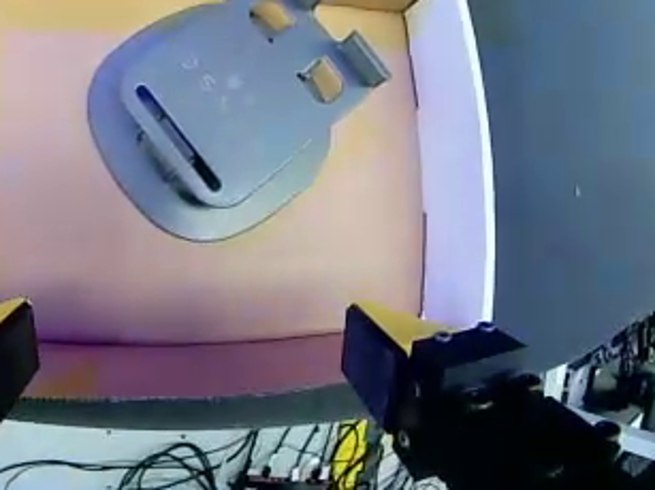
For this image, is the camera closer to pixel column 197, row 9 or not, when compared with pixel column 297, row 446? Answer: Yes.
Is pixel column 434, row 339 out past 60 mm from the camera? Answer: Yes.
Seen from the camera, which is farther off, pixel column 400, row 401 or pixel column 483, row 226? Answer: Pixel column 483, row 226.
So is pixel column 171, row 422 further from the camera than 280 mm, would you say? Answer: No.
